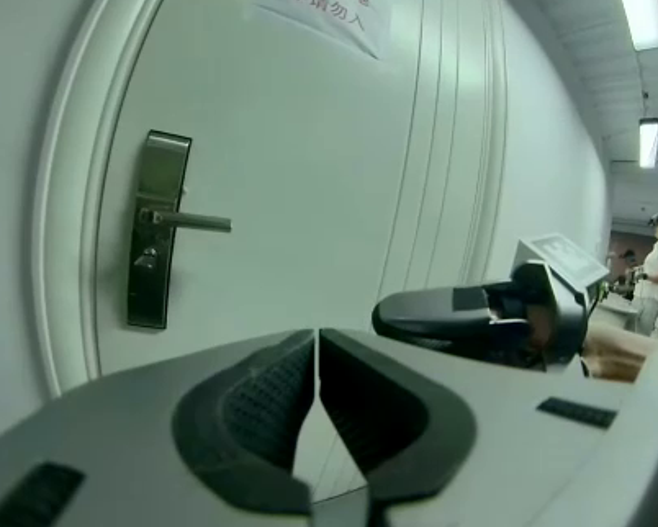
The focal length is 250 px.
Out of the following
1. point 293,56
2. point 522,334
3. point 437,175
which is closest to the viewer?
point 522,334

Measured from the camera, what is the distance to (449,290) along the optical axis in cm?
17.2

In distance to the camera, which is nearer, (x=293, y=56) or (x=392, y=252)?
(x=293, y=56)

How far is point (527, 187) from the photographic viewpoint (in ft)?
2.647

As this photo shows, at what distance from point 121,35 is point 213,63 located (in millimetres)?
171

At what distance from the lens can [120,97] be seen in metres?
0.259

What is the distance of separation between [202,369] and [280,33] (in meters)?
0.525

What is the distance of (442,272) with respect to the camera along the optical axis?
27.21 inches

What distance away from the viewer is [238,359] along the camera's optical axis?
0.083m

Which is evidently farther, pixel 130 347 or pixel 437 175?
pixel 437 175

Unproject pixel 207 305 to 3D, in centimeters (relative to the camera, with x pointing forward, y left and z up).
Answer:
(42.9, 22.1, -8.3)

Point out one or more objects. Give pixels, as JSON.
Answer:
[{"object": "person", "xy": [652, 269]}, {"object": "lock plate", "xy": [157, 228]}]

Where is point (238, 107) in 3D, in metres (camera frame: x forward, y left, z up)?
(0.347, 0.156, 0.262)

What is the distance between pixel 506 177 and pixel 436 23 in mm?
546

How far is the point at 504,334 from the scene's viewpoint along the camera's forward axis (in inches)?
6.13

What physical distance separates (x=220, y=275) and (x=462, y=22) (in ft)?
3.281

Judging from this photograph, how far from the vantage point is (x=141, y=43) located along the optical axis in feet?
0.780

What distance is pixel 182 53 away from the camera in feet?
0.900
